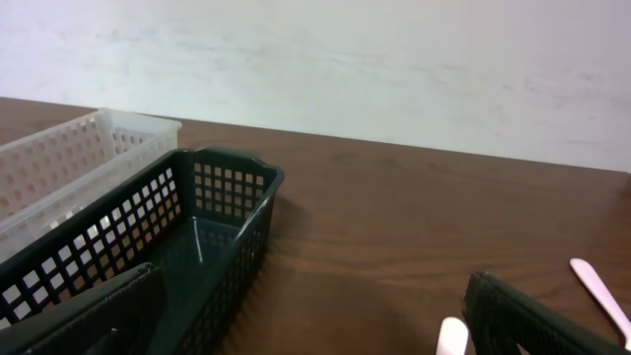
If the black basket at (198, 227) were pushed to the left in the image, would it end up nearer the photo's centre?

no

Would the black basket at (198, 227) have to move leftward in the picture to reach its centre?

no

